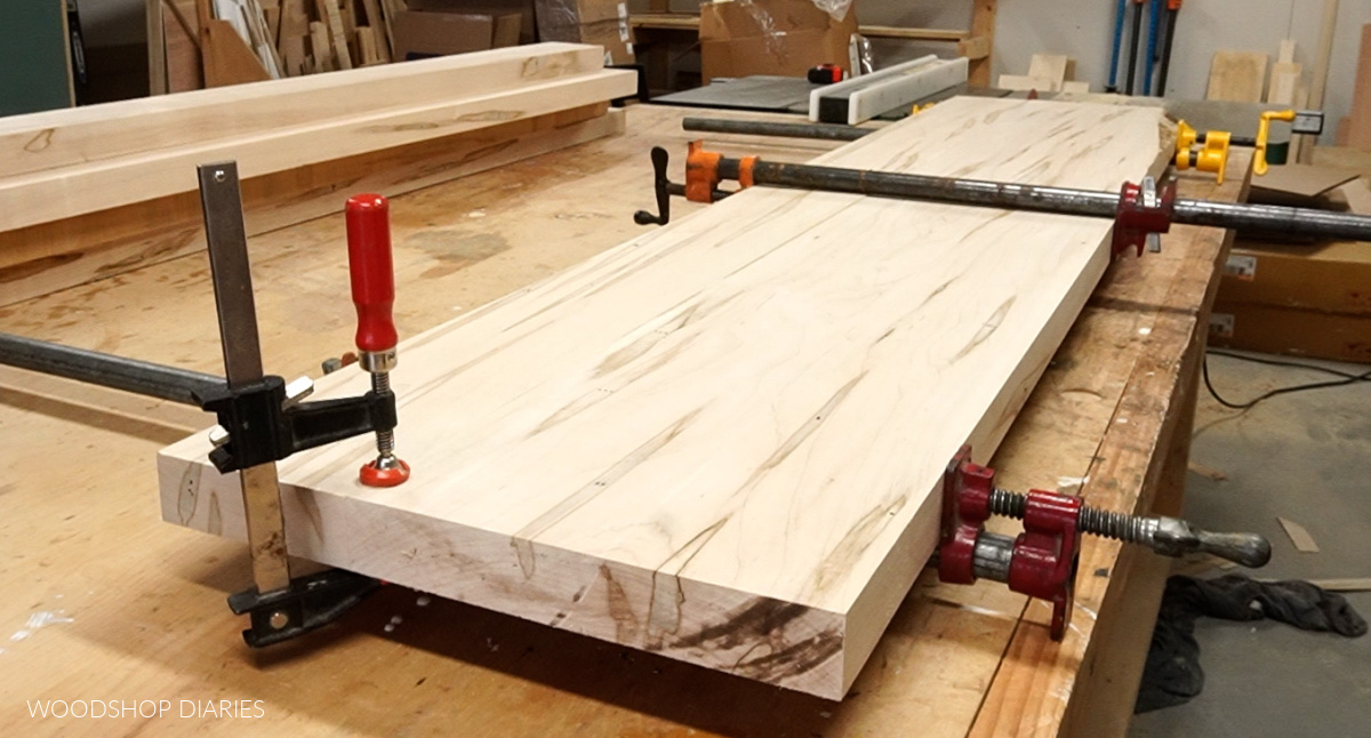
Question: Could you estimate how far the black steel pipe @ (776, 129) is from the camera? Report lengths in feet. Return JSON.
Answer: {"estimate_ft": 10.1}

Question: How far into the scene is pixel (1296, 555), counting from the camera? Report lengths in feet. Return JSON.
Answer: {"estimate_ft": 10.7}

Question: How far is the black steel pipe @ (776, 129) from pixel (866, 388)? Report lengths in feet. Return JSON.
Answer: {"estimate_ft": 5.3}

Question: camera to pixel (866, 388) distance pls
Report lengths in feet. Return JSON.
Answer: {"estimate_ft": 5.0}

